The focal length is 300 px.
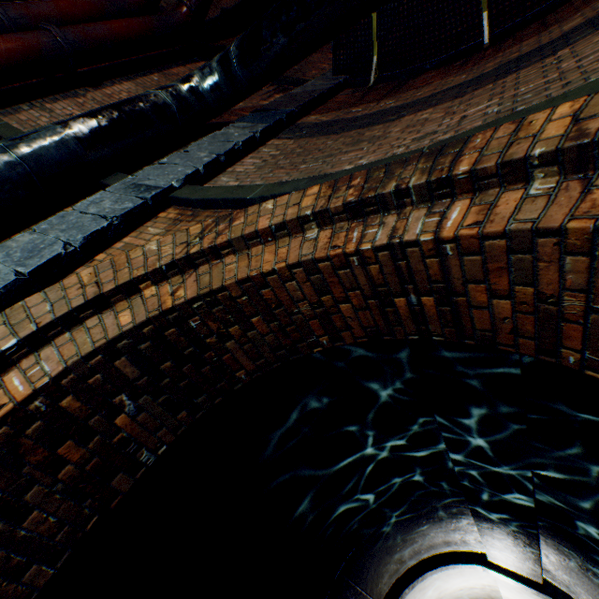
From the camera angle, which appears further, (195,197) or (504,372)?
(195,197)

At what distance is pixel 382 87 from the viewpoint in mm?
5500

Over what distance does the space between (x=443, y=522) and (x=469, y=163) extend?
20.9 ft

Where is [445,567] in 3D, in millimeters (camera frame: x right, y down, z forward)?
(2971, 5438, 6074)

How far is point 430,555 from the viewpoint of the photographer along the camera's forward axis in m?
6.23

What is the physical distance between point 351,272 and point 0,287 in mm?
2387

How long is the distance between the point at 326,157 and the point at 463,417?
3048 millimetres

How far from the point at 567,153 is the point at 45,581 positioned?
10.4ft

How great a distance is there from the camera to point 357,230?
5.52 ft

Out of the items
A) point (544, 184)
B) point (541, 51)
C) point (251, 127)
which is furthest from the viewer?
point (251, 127)

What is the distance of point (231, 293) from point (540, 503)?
4.61 metres

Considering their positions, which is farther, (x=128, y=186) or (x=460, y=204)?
(x=128, y=186)

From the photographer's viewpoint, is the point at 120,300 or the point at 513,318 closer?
the point at 513,318

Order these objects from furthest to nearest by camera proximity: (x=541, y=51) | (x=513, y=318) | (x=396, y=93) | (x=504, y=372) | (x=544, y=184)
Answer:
1. (x=396, y=93)
2. (x=541, y=51)
3. (x=504, y=372)
4. (x=513, y=318)
5. (x=544, y=184)

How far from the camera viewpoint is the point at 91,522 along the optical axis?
1.80 metres

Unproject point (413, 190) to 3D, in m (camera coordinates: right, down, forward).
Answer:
(0.58, -0.56, 1.53)

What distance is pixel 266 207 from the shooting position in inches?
84.4

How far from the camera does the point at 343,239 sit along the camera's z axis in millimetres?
1692

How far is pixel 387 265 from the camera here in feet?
5.12

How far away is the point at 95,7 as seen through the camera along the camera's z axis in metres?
5.29

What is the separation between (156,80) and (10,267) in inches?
211

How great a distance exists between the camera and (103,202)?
2.90 meters

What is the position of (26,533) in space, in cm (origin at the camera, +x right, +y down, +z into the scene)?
(-144, 124, 158)
